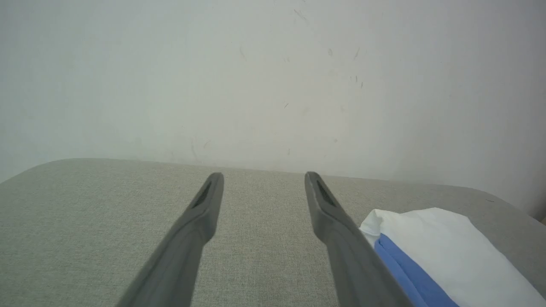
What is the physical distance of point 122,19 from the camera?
1.457ft

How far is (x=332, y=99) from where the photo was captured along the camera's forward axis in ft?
1.788

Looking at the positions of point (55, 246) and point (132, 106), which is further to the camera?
point (132, 106)

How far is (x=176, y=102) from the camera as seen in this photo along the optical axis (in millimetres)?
528

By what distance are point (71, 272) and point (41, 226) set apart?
0.112 m

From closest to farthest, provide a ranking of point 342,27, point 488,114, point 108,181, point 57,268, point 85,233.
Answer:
point 57,268 → point 85,233 → point 108,181 → point 342,27 → point 488,114

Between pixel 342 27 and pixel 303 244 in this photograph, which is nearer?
pixel 303 244

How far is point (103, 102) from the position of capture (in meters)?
0.516

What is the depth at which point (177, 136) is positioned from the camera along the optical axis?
56.4 centimetres

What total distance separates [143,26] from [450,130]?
85.5 cm

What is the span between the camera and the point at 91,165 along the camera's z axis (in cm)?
41.6

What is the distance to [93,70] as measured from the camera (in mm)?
483

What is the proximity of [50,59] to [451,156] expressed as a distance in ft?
3.692

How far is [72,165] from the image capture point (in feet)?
1.354

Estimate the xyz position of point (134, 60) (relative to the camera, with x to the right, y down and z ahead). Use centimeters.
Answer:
(-32.0, -20.5, 48.1)

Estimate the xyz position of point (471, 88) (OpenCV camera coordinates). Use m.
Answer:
(0.557, -0.165, 0.553)

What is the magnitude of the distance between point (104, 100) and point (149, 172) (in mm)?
271
